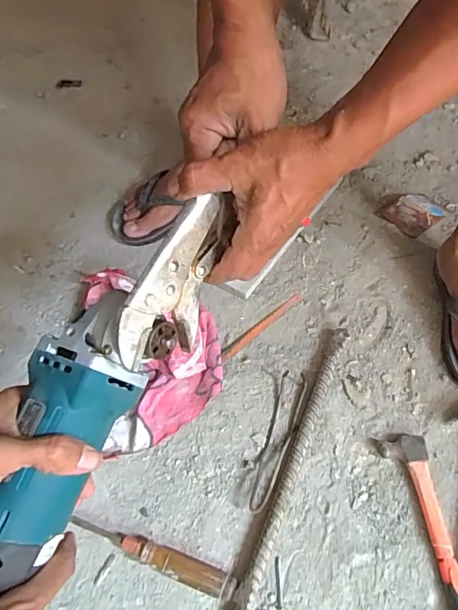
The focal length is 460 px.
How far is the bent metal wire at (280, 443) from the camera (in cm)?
56.6
